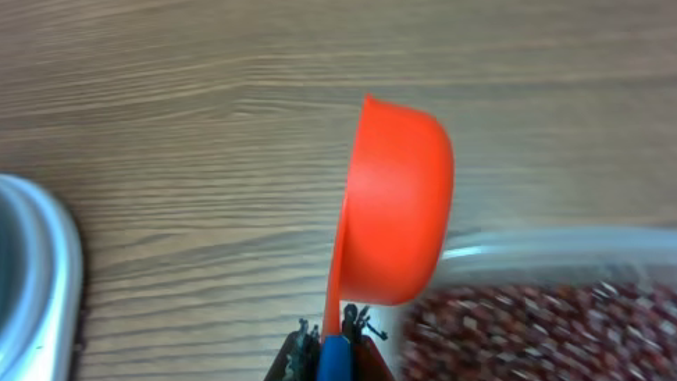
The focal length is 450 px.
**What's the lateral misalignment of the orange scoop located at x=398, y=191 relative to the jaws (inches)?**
0.5 inches to the right.

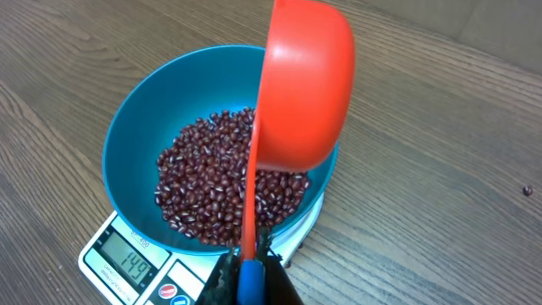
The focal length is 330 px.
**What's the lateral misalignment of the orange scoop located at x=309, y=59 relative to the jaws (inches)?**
0.6 inches to the right.

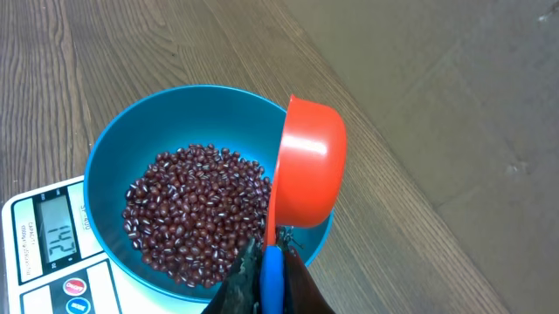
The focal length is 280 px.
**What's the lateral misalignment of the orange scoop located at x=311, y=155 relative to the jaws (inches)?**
0.5 inches to the right.

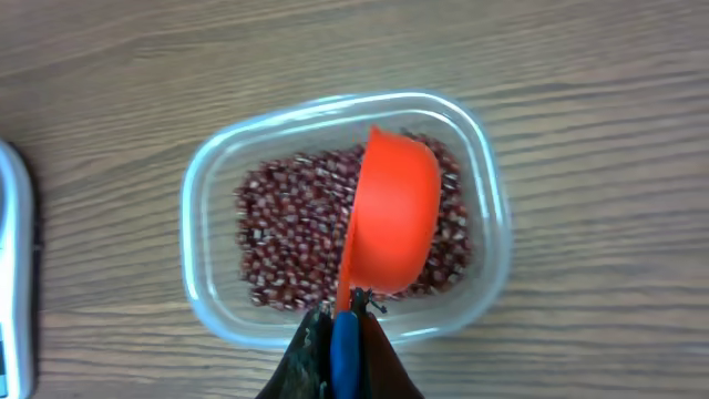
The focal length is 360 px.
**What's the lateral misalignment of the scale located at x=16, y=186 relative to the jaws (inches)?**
10.4 inches to the left.

